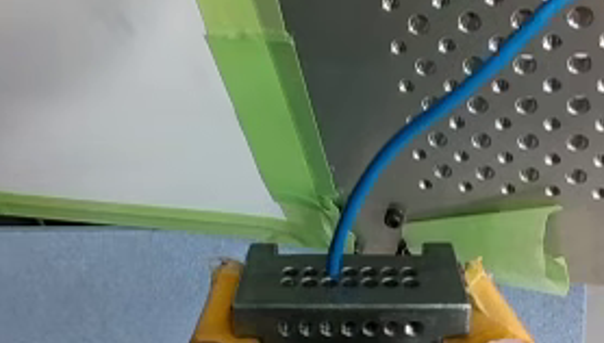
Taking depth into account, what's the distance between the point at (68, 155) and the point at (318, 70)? 8.0 in.
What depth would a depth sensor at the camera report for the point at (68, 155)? 16.7 in.
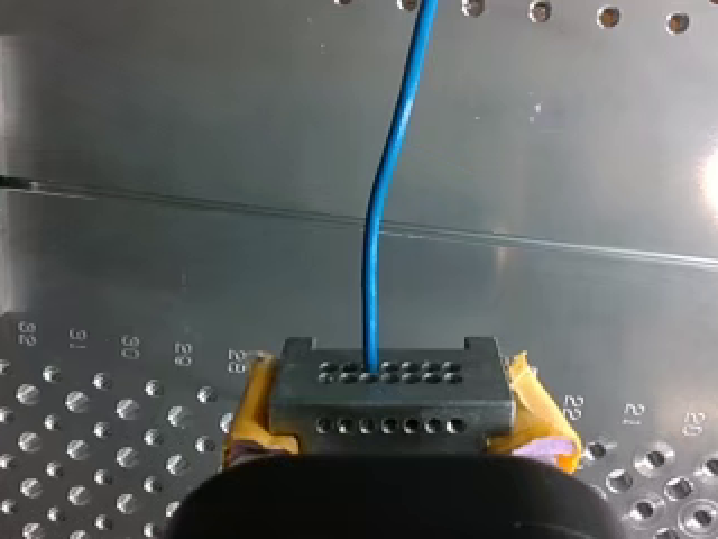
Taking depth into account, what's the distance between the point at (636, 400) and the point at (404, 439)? 5.6 in.
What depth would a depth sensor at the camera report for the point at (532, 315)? 8.9 in.
